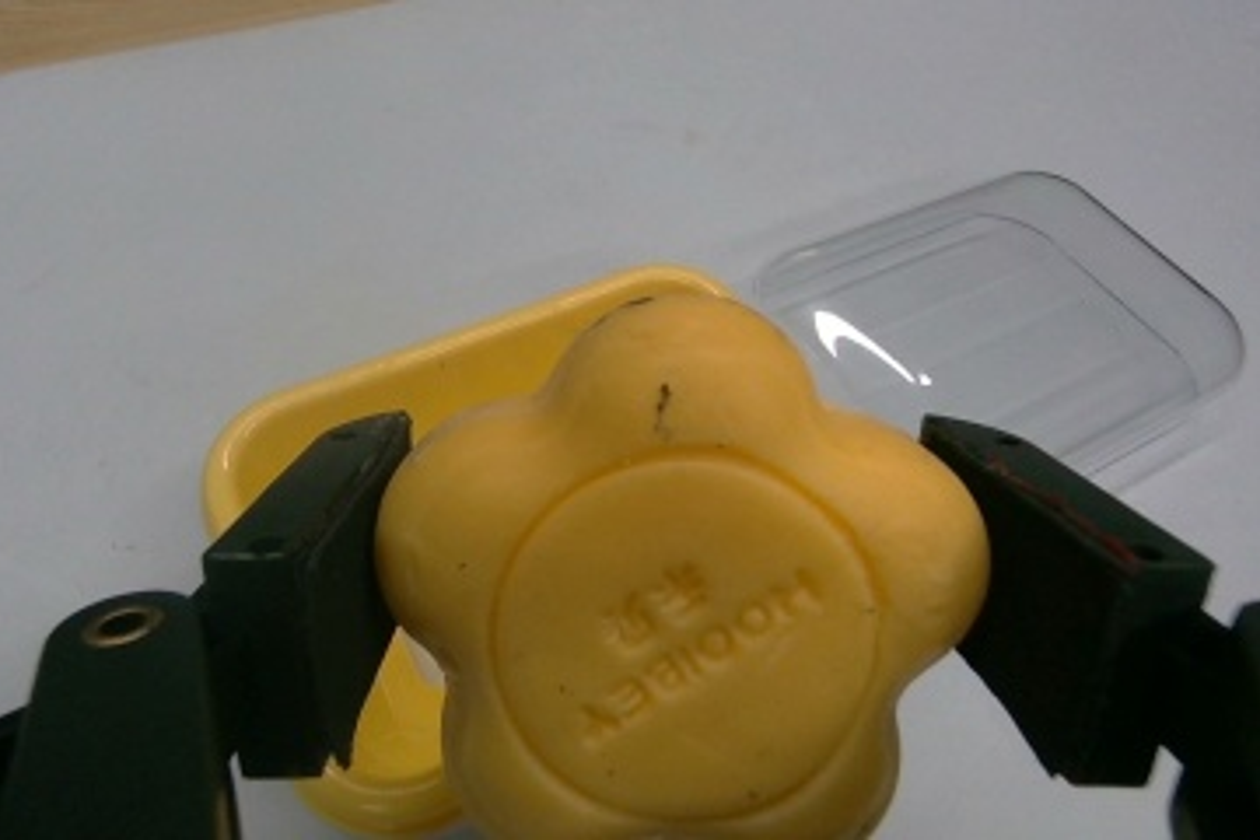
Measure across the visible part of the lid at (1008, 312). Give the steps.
Real size ~ 12.8 cm
Edge pixels: (821, 238), (1211, 394)
Apparent size = sqrt((1211 - 821)**2 + (394 - 238)**2) = 420 px
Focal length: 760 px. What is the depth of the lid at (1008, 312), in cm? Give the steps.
Depth = focal length * real size / apparent size = 760 * 12.8 / 420 = 23.2 cm
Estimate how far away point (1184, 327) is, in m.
0.248
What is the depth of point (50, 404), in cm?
19.8
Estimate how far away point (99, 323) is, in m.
0.213
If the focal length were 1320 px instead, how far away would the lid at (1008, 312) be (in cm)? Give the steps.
Depth = focal length * real size / apparent size = 1320 * 12.8 / 420 = 40.2 cm
